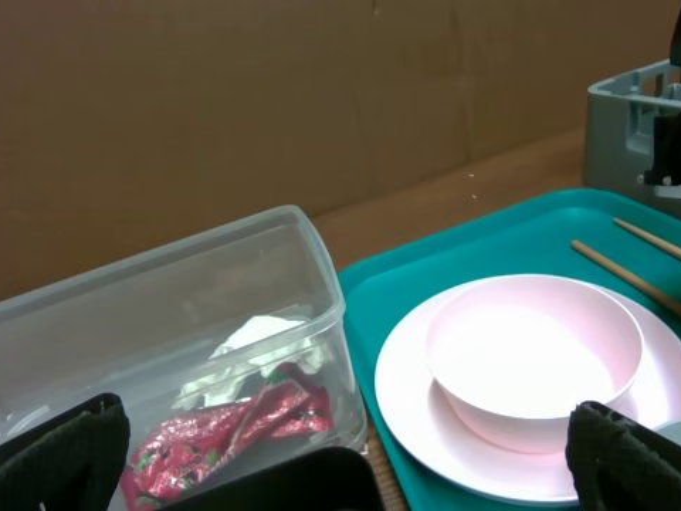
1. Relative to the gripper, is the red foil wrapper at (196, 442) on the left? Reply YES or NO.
YES
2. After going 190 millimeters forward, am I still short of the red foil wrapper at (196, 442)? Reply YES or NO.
NO
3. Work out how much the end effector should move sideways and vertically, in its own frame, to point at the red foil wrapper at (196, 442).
left by 97 millimeters, down by 161 millimeters
